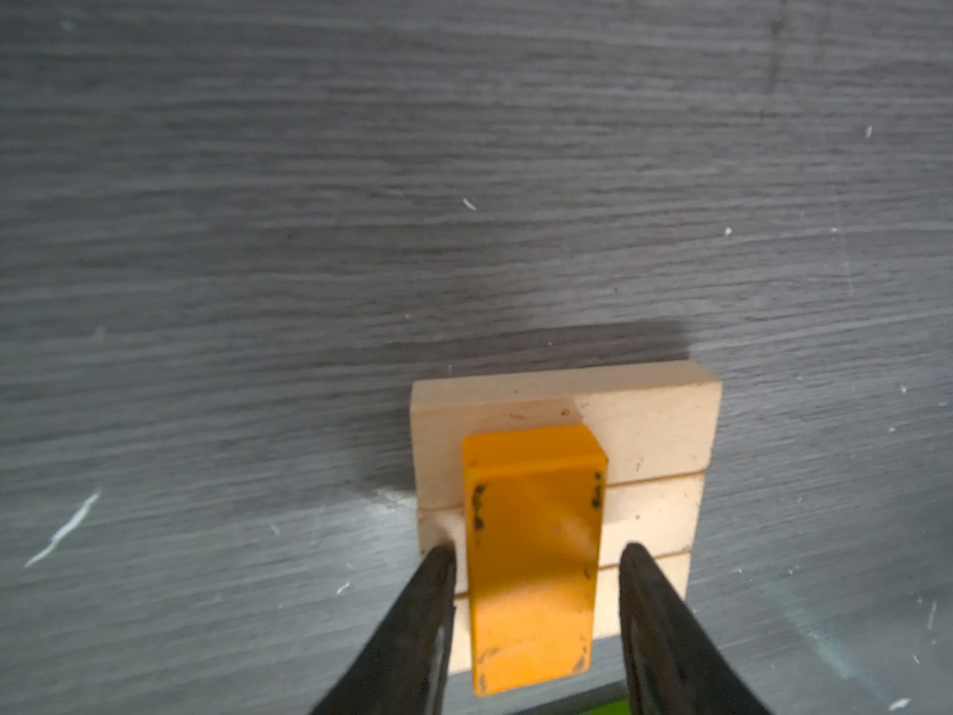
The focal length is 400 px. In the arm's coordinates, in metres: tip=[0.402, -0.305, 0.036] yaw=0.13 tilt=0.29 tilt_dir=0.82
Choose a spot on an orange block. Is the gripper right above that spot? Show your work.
Orange block: pixel (529, 558)
Going straight down, the gripper lands at: (529, 573)
Gap right in the image ~ -0.002 m
Gap up in the image ~ 0.012 m
Image right, in the arm's axes = (cos(yaw), sin(yaw)) = (cos(0.13), sin(0.13)) = (0.992, 0.130)
Image up, in the arm's axes = (-sin(yaw), cos(yaw)) = (-0.130, 0.992)
Move = gap right * image right + gap up * image up = -0.002 * (0.992, 0.130) + 0.012 * (-0.130, 0.992) = (-0.004, 0.012) m
Target = tip + move = (0.402, -0.305) + (-0.004, 0.012) = (0.398, -0.293) m
Length of the move = sqrt((-0.004)**2 + 0.012**2) = 0.013 m
Lined up (within 0.02 m)? 0.013 < 0.02, so yes
